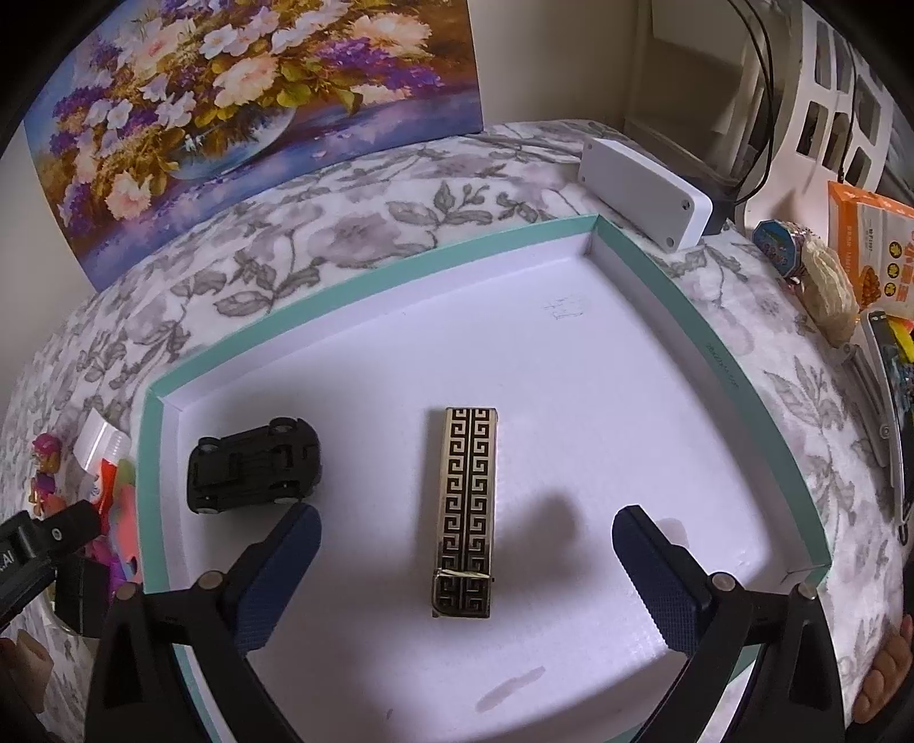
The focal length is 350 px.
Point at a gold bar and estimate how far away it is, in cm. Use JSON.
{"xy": [461, 586], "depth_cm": 10.6}
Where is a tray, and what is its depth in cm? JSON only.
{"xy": [620, 400], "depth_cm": 15.1}
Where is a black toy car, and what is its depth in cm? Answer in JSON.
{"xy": [271, 463], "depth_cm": 12.4}
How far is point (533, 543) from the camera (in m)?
0.13
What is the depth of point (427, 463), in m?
0.14
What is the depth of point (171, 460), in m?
0.15
